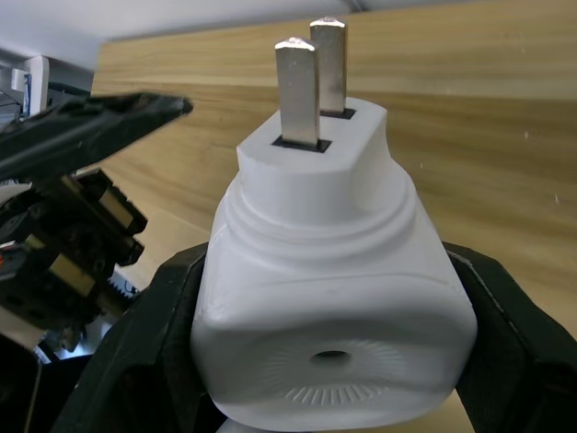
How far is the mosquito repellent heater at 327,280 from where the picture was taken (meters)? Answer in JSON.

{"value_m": 0.062}

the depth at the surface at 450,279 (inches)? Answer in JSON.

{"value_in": 2.6}

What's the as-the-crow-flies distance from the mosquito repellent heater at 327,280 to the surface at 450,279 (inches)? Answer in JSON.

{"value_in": 0.9}

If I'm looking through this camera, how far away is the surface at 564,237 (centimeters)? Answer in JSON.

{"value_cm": 16.4}

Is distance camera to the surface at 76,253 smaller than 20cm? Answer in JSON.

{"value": true}

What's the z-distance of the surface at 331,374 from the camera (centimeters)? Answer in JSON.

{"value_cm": 7.4}

